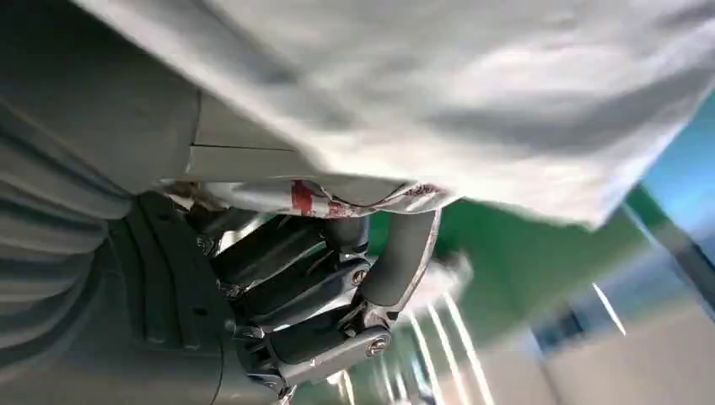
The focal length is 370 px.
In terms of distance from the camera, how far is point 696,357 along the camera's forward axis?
218.0cm

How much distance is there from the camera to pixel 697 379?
2.145m

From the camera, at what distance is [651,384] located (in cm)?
232.8

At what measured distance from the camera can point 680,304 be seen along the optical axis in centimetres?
232.0

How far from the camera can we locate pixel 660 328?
2.379 metres

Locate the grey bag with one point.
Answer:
(439, 101)

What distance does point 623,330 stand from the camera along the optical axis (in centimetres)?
256.9
